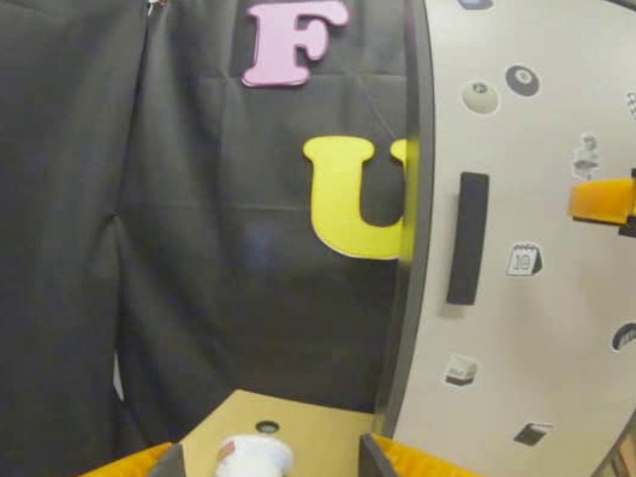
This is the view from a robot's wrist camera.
Point column 315, row 296 and the cabinet door at column 539, row 226: which of them is farther from the lens? -> Point column 315, row 296
Estimate the distance between the camera and point column 124, row 83. (in centimetres) -> 106.6 centimetres
So how far away from us is point column 134, row 221 in this picture (centimetres)? -> 109.7 centimetres
i need the depth for point column 124, row 440
(in centimetres) -> 103.4 centimetres
Using depth, how far is point column 315, row 296 from the cabinet door at column 539, row 226 (centimetres)? -> 69.2 centimetres
How far away from the viewer does point column 363, row 130 sit (centimetres)? -> 95.3 centimetres
So how far away from us is point column 21, row 138 in this picture (centimetres)? -> 74.3 centimetres
Tell me how far into the scene point column 200, row 57 sits, measured from the camera. (in centimetres) -> 104.9 centimetres
